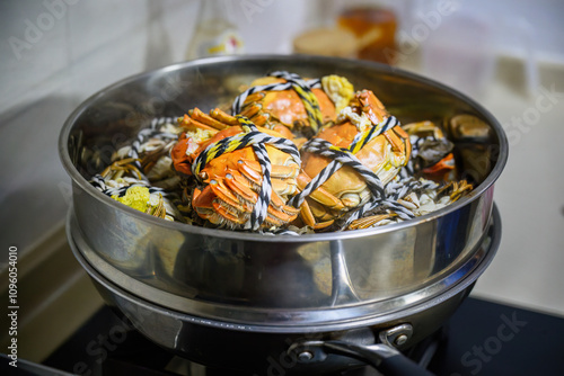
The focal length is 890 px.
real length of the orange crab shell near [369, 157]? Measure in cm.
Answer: 9.2 cm
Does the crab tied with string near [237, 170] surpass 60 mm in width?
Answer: yes
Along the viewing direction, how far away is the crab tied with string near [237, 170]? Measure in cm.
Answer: 55.3 cm
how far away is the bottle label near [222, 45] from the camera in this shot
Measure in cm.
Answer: 93.6 cm
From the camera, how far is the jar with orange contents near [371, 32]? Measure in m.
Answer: 1.151 m
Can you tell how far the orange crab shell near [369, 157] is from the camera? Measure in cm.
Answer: 60.6 cm
